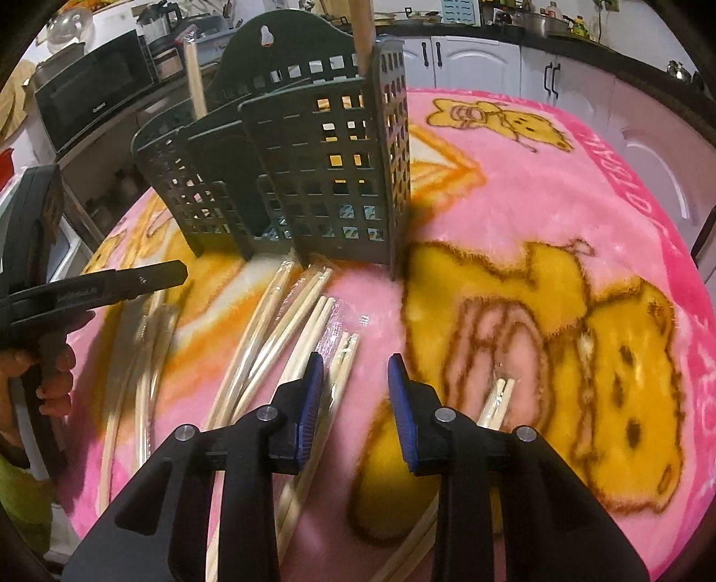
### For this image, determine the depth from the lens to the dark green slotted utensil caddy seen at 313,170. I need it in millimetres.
119 mm

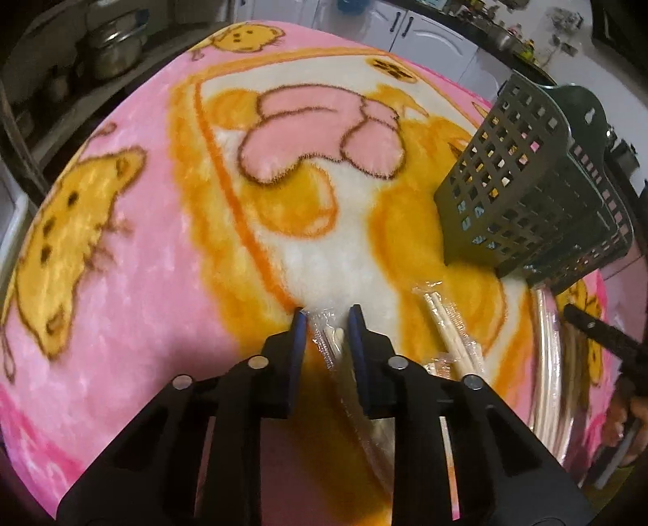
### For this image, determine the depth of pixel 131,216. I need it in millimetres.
118 mm

